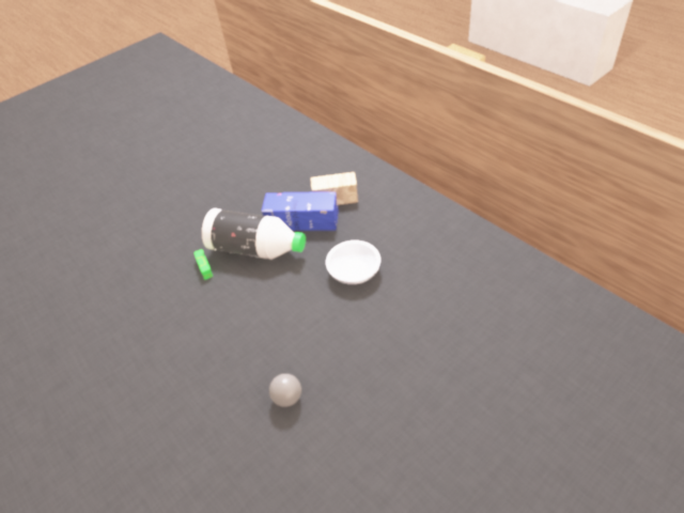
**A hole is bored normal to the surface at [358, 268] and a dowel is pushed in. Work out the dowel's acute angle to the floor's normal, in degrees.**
0

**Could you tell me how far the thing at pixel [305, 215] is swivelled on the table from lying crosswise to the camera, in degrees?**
4

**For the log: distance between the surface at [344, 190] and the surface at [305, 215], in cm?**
9.3

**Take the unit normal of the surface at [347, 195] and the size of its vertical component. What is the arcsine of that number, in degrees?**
0

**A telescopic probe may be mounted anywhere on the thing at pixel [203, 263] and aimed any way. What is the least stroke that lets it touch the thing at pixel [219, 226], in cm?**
0.9

